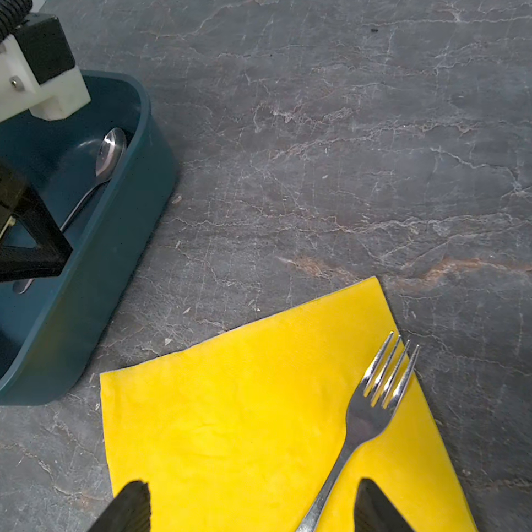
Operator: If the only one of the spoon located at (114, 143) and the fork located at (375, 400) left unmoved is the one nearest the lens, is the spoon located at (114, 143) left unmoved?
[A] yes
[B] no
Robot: B
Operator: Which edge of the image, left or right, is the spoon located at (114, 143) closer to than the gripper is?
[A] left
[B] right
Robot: A
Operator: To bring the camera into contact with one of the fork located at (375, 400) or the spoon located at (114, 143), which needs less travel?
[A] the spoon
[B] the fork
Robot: B
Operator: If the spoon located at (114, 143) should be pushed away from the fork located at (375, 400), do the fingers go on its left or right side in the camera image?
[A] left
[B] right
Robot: B
